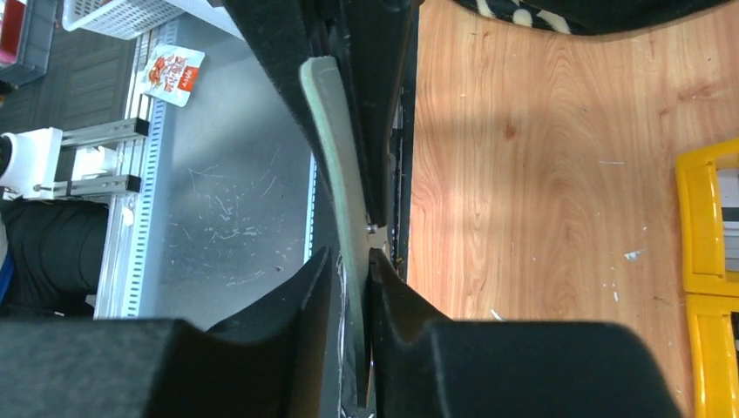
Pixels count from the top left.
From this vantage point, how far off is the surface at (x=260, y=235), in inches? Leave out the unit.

21.6

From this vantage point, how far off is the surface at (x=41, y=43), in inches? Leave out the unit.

107.4

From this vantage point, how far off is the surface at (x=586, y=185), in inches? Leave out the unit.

15.0

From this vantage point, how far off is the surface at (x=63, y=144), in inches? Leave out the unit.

31.4

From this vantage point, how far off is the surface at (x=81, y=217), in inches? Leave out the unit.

31.5

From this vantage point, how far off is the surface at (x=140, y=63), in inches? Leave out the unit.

29.8

